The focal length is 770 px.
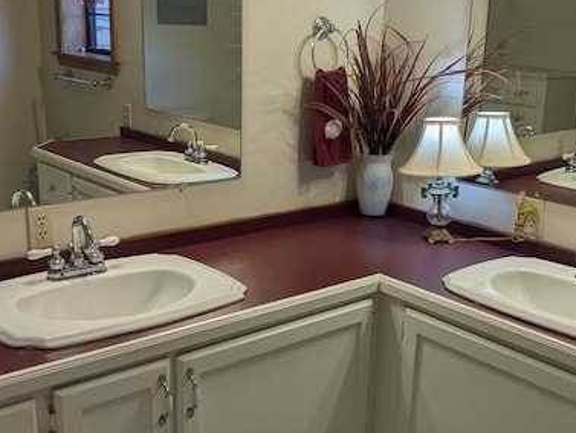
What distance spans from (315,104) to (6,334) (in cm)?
123

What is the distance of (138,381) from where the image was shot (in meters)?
1.61

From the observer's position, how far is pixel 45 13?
1915 mm

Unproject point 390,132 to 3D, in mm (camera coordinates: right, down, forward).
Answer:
(338, -276, 2528)

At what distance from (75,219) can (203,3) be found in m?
0.73

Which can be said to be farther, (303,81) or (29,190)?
(303,81)

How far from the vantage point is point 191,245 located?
229 centimetres

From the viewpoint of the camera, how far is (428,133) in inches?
89.2

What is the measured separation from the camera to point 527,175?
2288mm

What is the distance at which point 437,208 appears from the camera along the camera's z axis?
2388 mm

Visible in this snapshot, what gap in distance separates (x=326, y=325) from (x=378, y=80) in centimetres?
93

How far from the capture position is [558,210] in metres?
2.20

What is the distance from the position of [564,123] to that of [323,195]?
0.83 metres

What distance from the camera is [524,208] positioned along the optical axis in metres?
2.27

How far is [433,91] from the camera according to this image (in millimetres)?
2511

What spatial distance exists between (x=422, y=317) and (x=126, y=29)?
1.08 meters

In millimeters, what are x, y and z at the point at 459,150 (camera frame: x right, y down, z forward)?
(506, -194, 2256)

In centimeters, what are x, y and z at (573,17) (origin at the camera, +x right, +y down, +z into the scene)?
(80, -55, 212)

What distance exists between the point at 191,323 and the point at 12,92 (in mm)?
733

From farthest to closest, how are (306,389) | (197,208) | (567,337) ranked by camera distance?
(197,208), (306,389), (567,337)

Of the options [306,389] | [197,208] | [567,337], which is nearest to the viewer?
[567,337]

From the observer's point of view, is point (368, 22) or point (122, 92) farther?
point (368, 22)

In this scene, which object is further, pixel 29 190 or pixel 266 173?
pixel 266 173
